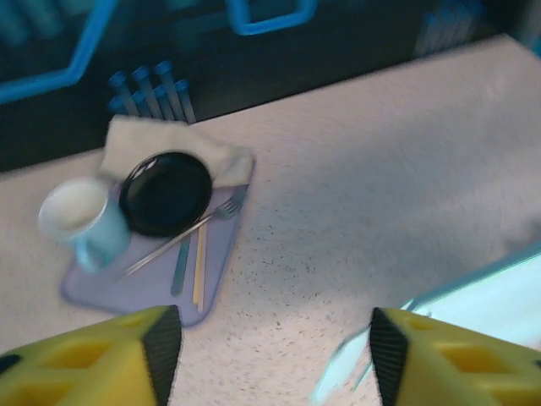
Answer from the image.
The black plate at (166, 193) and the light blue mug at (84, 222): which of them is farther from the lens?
the black plate
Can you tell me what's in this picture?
A yellow gripper with dark tips is over a pale speckled surface, where a lilac tray holds a light blue mug, a small black plate, a beige cloth and some utensils, with a pale blue object at the lower right and a dark area with blue shapes behind.
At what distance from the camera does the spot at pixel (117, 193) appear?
0.528 metres
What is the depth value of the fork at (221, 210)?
0.507 metres
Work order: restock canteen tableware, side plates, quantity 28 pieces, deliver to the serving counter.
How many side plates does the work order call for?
The work order calls for 28 pieces.
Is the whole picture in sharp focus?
No, it looks soft, and the dark background and some edges are noticeably blurry.
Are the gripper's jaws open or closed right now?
The jaws are open, with a wide gap between them.
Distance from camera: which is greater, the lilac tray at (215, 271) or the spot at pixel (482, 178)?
the spot at pixel (482, 178)
